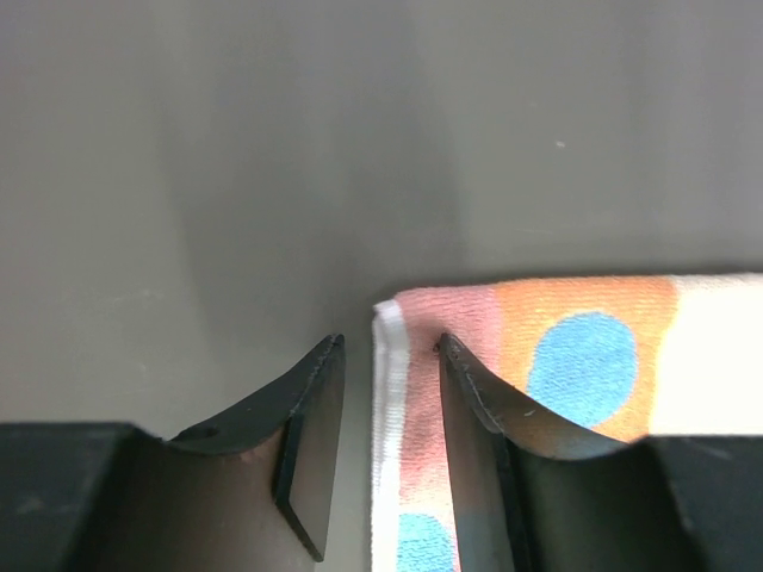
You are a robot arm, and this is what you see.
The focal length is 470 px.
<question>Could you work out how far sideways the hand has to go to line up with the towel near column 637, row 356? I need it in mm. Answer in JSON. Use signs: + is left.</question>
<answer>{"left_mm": -87}</answer>
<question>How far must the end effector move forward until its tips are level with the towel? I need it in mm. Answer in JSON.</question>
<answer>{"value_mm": 5}</answer>
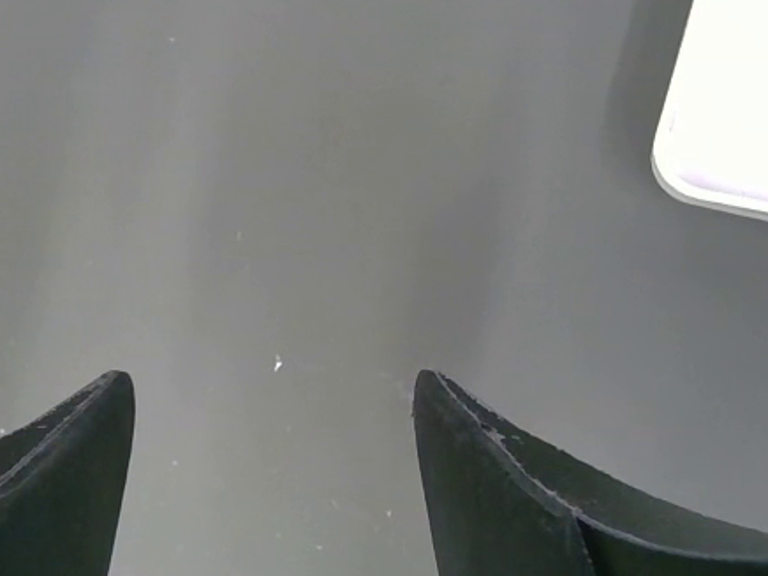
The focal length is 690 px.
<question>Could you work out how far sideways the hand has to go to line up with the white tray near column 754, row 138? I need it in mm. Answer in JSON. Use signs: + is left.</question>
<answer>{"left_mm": -153}</answer>
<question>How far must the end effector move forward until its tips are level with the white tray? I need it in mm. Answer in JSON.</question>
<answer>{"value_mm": 98}</answer>
